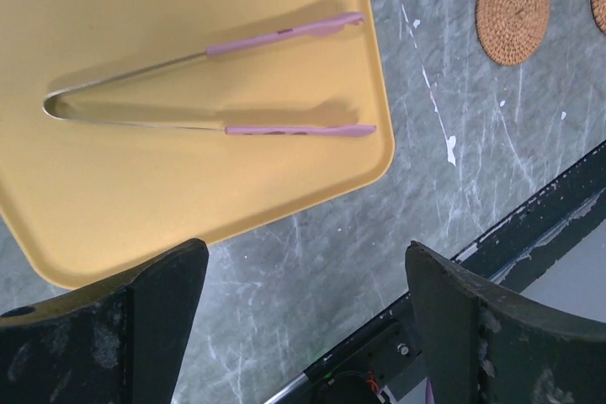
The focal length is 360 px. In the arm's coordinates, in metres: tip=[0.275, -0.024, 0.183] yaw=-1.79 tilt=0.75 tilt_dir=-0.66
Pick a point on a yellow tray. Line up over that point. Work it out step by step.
Yellow tray: at (108, 191)
Spot straight below the gripper: (234, 181)
Gap right in the picture ≈ -0.095 m
Gap up in the picture ≈ -0.003 m
Picture right, in the arm's axes = (cos(yaw), sin(yaw)) = (cos(-1.79), sin(-1.79)) = (-0.217, -0.976)
Picture up, in the arm's axes = (-sin(yaw), cos(yaw)) = (0.976, -0.217)
Move = gap right × picture right + gap up × picture up = -0.095 × (-0.217, -0.976) + (-0.003) × (0.976, -0.217) = (0.018, 0.093) m
Goal = tip + move = (0.275, -0.024) + (0.018, 0.093) = (0.293, 0.069) m
Distance to move = √(0.018² + 0.093²) = 0.095 m
Lined up before moving (within 0.02 m)? 0.095 ≥ 0.02, so no
